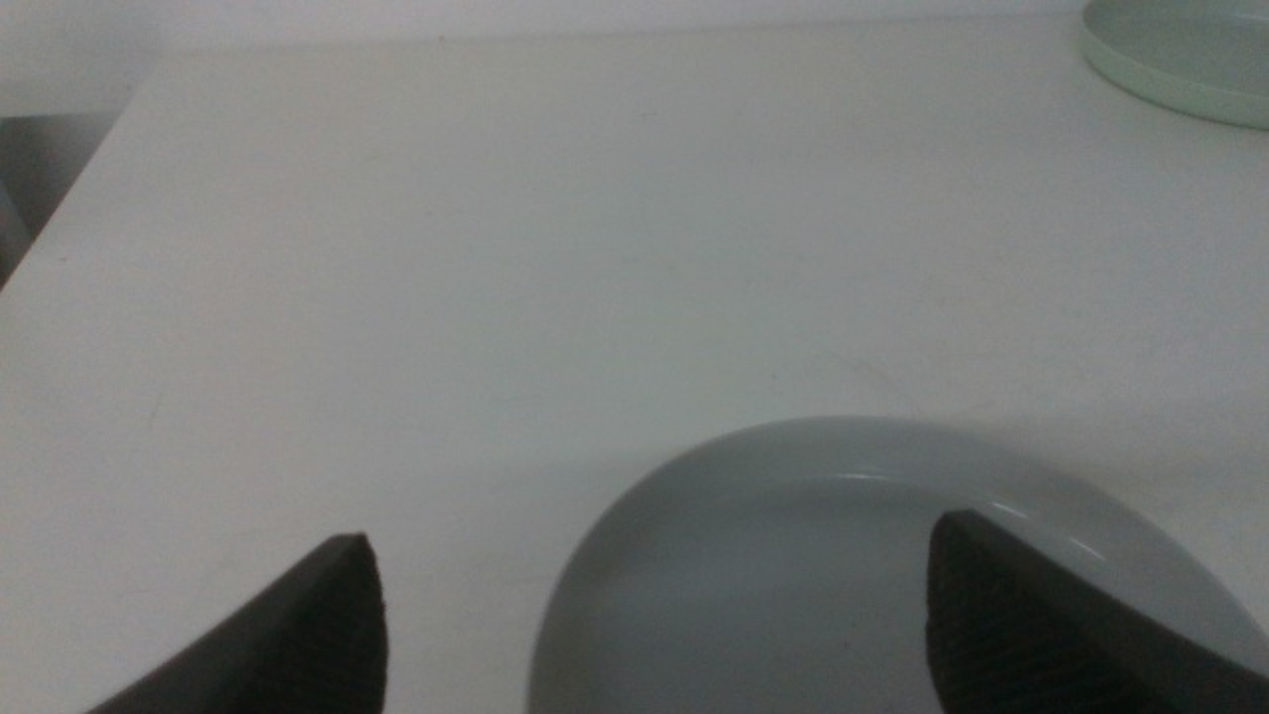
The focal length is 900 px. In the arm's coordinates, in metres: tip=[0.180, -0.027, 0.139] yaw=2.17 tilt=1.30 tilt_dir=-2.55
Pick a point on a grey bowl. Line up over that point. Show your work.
Grey bowl: at (871, 576)
Going straight down, the gripper lands: below the picture
Gap right in the picture ~ 0.060 m
Gap up in the picture ~ 0.085 m
Picture right, in the arm's axes = (cos(yaw), sin(yaw)) = (cos(2.17), sin(2.17)) = (-0.564, 0.826)
Picture up, in the arm's axes = (-sin(yaw), cos(yaw)) = (-0.826, -0.564)
Move = gap right * picture right + gap up * picture up = 0.060 * (-0.564, 0.826) + 0.085 * (-0.826, -0.564) = (-0.104, 0.002) m
New position = tip + move = (0.180, -0.027) + (-0.104, 0.002) = (0.076, -0.025) m
Length of the move = sqrt((-0.104)**2 + 0.002**2) = 0.104 m
Already lined up (within 0.02 m)? 0.104 >= 0.02, so no
